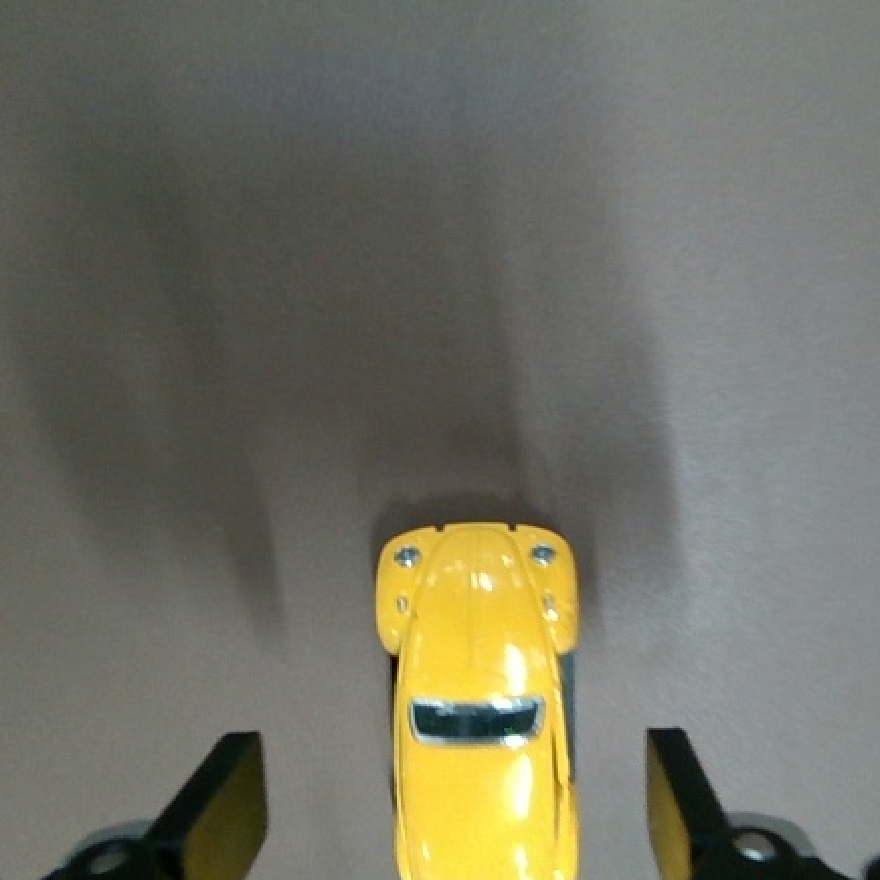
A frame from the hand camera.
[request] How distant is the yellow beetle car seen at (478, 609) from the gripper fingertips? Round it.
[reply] About 0.03 m
